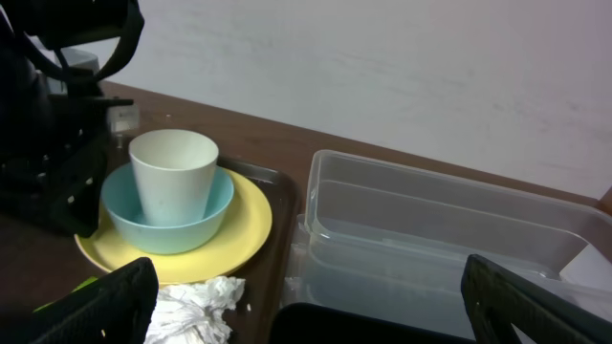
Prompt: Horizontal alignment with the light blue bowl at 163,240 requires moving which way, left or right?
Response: Left.

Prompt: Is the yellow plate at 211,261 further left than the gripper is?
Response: Yes.

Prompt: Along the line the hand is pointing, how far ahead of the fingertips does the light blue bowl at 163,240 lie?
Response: 15.0 centimeters.

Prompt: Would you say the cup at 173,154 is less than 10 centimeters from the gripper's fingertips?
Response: No.

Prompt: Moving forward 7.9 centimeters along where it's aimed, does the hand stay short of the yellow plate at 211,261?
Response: Yes.

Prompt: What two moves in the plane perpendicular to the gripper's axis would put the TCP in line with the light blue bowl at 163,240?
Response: 12.5 centimeters left; 9.8 centimeters down.

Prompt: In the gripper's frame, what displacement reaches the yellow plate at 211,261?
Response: 8.5 centimeters left; 12.4 centimeters down; 15.3 centimeters forward.

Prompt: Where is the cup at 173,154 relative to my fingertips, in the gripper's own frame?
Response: 12.7 centimeters left; 3.9 centimeters down; 20.7 centimeters forward.

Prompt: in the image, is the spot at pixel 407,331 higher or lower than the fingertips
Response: Lower.

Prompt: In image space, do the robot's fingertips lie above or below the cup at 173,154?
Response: Below.

